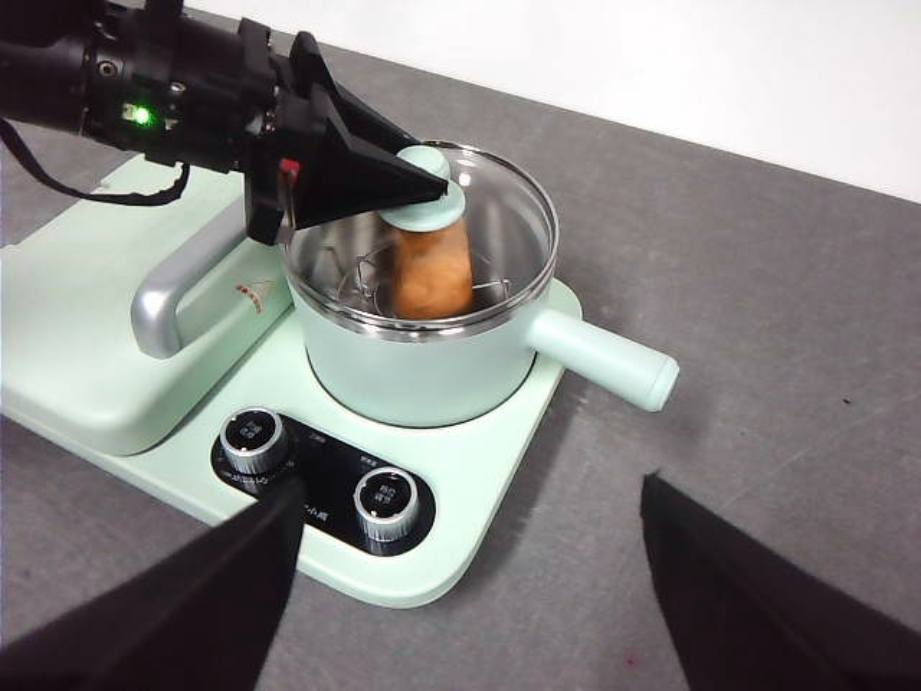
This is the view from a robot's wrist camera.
Would the gripper still be short of the orange-brown potato at 429,271 after advancing 20 in in the direction it points? (Y/N)
N.
Would the gripper still be short of the lid at 511,216 after advancing 20 in in the direction it points? (Y/N)
N.
Would the gripper still be short of the pot at 418,367 after advancing 5 in in the direction it points? (Y/N)
Y.
